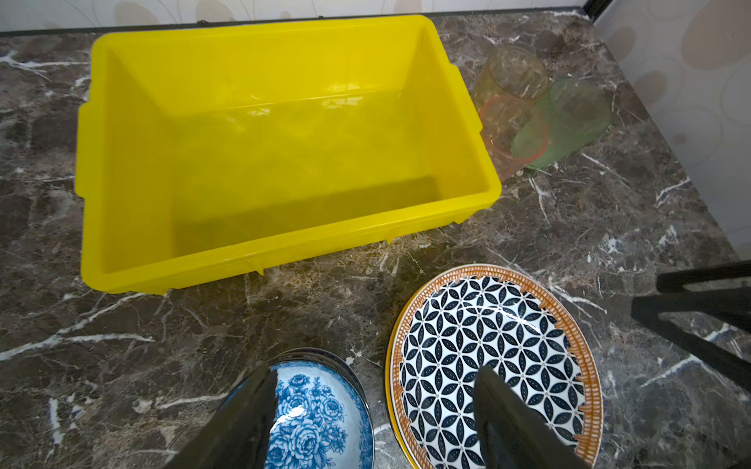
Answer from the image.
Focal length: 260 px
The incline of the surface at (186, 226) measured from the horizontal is 1°.
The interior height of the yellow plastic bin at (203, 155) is 9.0cm.
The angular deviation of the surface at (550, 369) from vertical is 58°.
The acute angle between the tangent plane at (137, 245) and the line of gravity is 0°.
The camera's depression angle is 70°.
